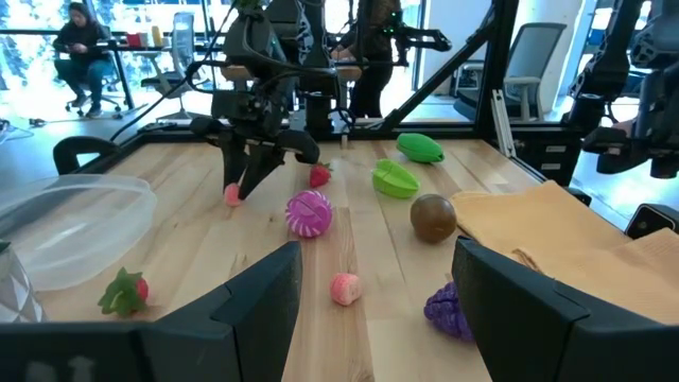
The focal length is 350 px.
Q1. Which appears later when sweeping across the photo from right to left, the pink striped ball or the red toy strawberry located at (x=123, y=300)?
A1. the red toy strawberry

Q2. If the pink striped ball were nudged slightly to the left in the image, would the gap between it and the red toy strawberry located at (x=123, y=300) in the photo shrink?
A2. yes

